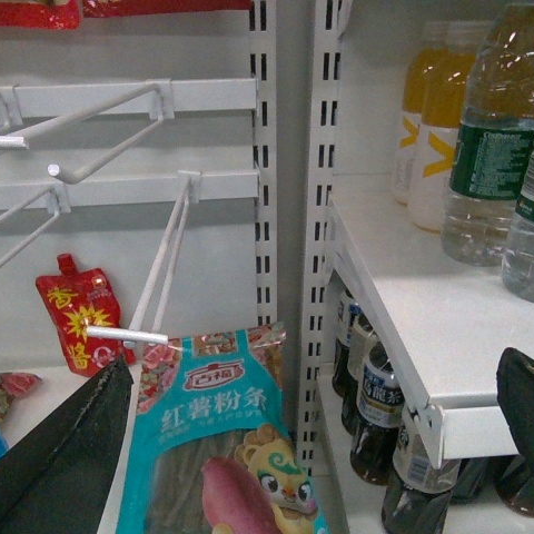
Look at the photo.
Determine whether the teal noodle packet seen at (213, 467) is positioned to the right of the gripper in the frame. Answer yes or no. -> no
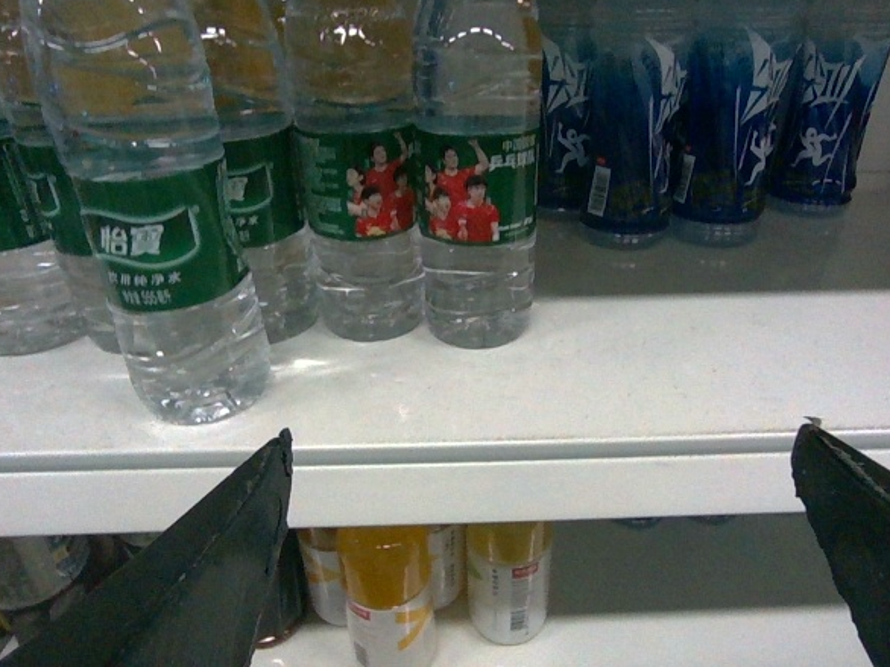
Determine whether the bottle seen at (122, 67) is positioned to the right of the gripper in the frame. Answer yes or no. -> no
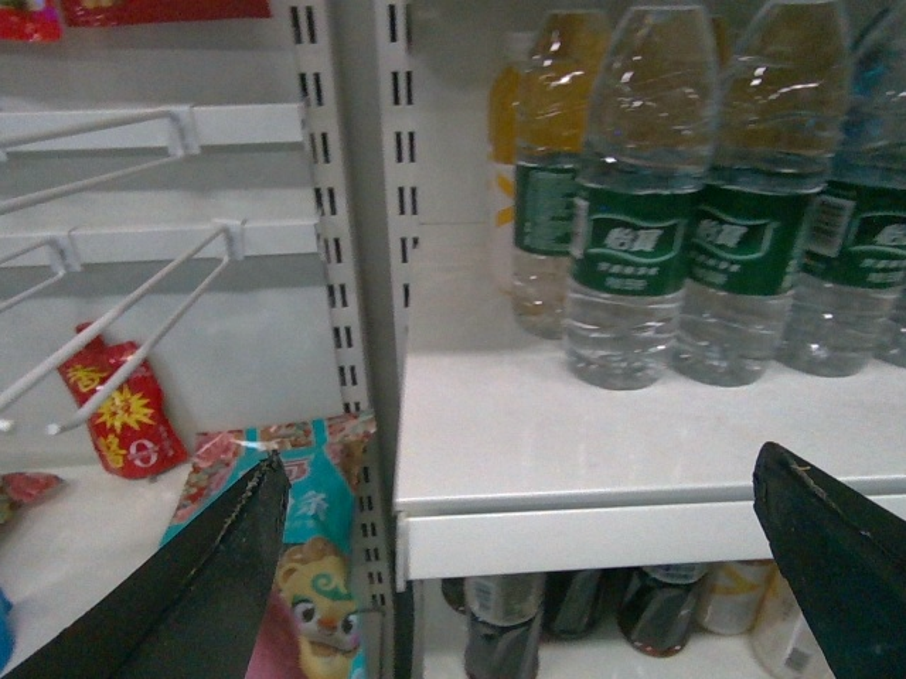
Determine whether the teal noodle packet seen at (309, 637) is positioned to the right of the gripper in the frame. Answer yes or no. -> no
